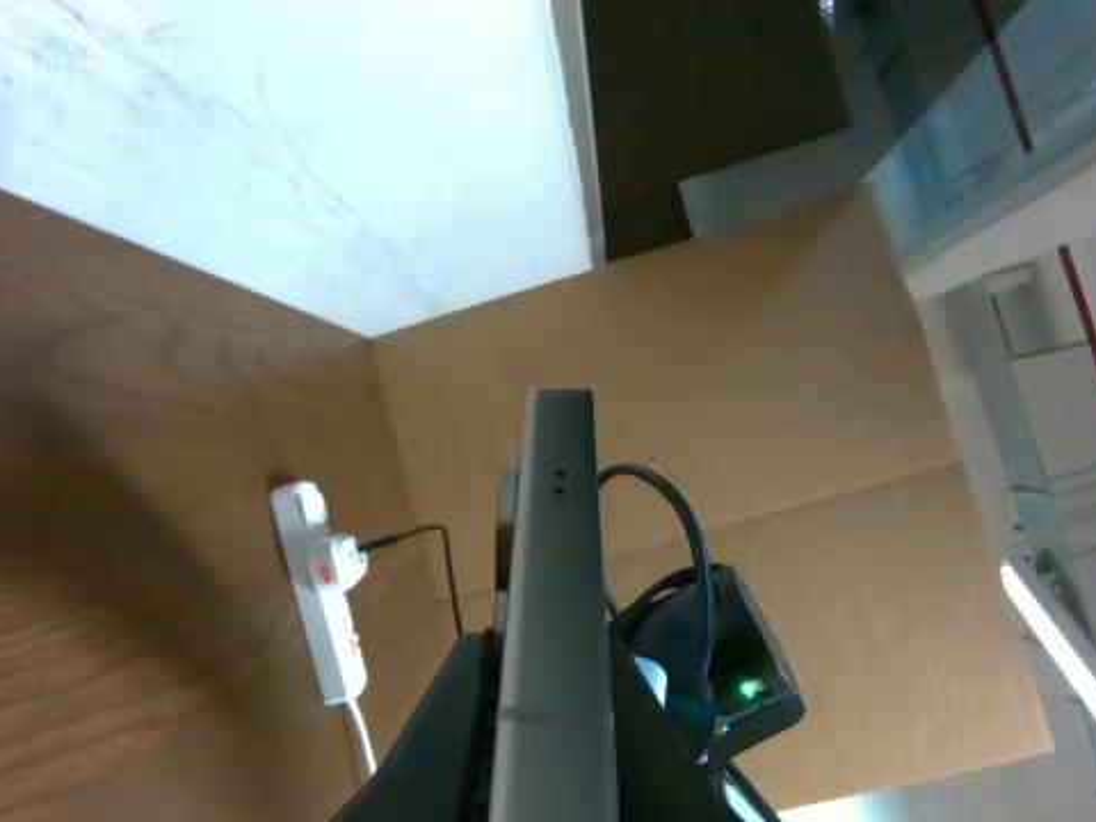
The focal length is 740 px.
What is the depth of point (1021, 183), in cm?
248.7
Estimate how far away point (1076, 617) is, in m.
2.994
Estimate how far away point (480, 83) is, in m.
0.499
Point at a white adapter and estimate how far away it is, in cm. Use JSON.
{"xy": [323, 558], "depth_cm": 66.7}
